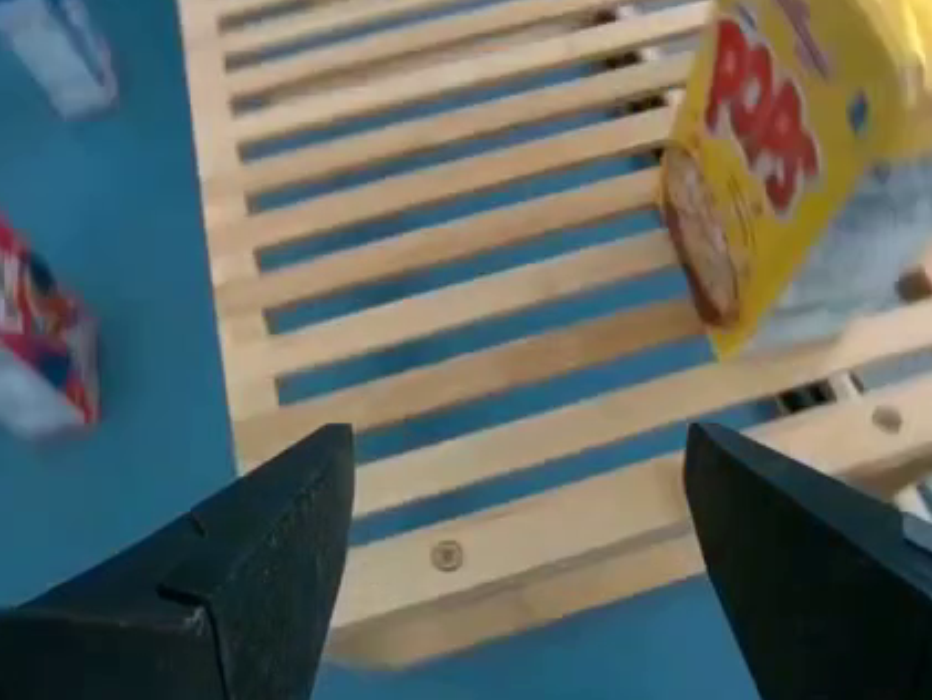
> relative position of the yellow cereal box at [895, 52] wrt fingertips in gripper coords
In mm, please. Positive means right and up and forward.
[69, 59, 48]
